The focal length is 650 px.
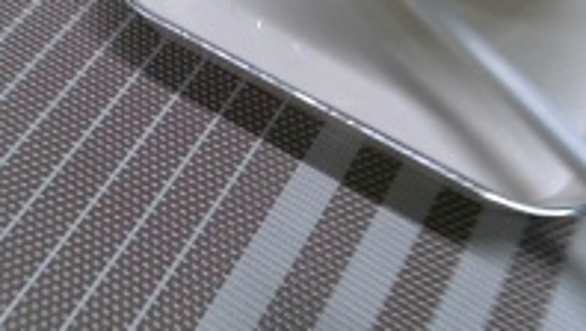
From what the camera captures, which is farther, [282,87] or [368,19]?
[368,19]

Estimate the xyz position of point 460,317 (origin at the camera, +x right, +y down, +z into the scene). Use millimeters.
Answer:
(38, 35, 159)

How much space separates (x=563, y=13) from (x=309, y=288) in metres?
0.116

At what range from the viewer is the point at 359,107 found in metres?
0.175

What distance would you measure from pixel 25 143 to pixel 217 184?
0.050 m

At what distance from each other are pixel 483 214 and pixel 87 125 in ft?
0.342

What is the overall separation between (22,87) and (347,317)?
4.02 inches

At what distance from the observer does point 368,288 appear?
0.158 m

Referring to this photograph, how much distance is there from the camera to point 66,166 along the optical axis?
0.158 m

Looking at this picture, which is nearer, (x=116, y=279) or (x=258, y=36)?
(x=116, y=279)

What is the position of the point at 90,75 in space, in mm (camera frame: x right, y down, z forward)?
(-55, -25, 170)

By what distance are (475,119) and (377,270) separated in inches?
2.01

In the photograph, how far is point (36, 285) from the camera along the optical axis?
146mm

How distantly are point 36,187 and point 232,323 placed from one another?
58 mm

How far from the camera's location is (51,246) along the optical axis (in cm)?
15.0

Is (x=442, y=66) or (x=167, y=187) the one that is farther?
(x=442, y=66)

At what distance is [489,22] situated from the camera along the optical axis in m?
0.194

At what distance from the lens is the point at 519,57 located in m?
0.190

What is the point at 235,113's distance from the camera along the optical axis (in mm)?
172

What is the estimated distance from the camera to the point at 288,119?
0.173 meters

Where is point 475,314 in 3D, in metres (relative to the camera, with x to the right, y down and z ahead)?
(0.042, 0.035, 0.159)
